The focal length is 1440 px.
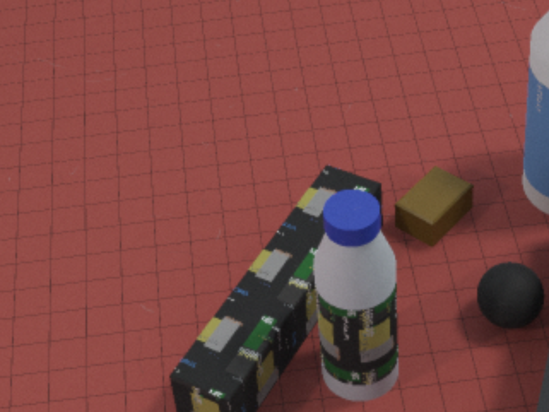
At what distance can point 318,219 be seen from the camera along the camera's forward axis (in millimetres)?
893

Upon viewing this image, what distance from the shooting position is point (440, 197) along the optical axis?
922mm

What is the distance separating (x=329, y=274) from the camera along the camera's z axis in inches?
30.66

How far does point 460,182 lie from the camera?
930mm

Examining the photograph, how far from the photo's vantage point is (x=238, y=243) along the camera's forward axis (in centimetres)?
93.9

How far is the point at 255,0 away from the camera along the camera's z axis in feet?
3.67

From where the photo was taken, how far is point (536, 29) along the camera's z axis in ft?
2.85

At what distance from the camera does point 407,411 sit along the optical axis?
2.751 ft
